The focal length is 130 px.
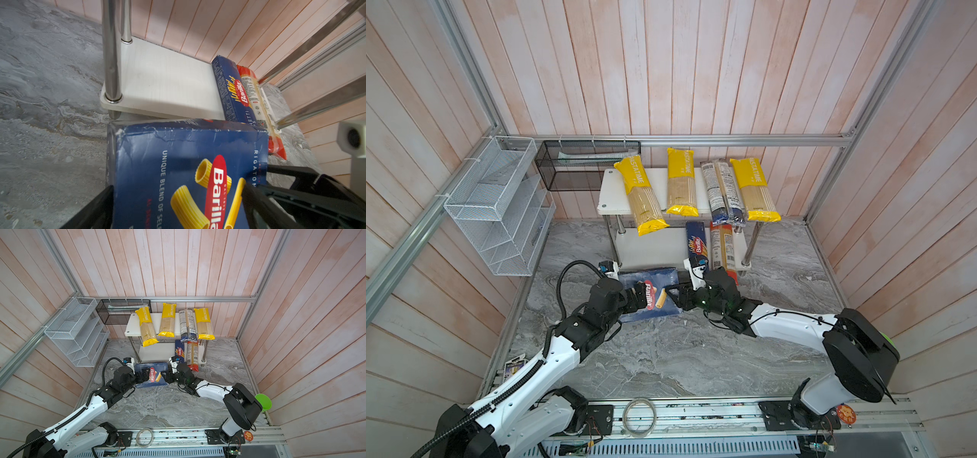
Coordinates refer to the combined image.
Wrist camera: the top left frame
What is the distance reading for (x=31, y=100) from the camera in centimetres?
23.7

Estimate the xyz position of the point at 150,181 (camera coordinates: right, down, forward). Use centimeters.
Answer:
(-2.1, 4.2, 9.1)

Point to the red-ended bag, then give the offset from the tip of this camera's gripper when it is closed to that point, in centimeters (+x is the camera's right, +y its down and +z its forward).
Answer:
[257,103], offset (22.3, -9.0, 26.8)

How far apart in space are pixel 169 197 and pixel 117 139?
2.37 inches

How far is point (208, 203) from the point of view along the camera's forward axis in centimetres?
12.4

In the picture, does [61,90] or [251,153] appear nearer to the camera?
[251,153]

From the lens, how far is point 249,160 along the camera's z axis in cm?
16.4

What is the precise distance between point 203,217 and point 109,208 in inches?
3.34

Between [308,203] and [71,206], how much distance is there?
0.305 metres

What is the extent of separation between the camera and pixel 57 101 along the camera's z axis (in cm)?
25.2

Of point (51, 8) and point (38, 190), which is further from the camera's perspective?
point (51, 8)

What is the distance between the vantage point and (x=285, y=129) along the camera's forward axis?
54.5 cm

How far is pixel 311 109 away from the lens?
32.0 cm

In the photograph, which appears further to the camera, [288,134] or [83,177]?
[288,134]

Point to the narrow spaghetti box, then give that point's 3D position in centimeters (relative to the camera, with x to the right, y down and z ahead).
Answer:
(229,93), at (12.8, -5.9, 32.3)

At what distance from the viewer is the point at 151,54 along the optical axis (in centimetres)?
32.1

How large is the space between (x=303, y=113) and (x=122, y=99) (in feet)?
1.443

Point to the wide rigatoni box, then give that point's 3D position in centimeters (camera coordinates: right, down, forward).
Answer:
[178, 148], at (-0.1, 2.3, 10.3)

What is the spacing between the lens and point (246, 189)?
0.296 feet

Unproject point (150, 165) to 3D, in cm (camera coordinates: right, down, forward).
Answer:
(-2.0, 3.1, 9.0)
